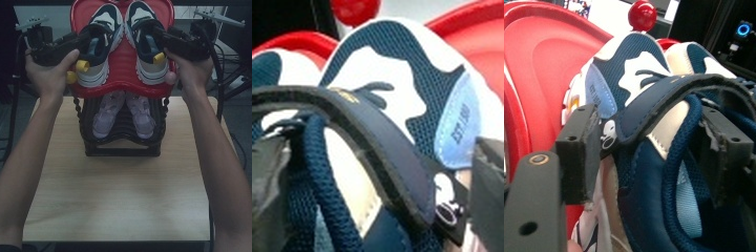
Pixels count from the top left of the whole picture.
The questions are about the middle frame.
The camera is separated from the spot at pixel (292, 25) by 55 in.
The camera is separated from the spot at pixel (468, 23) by 9 in.
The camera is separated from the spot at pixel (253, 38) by 57 in.
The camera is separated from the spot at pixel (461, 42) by 9 in.
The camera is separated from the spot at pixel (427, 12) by 62 in.
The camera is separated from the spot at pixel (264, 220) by 3 in.
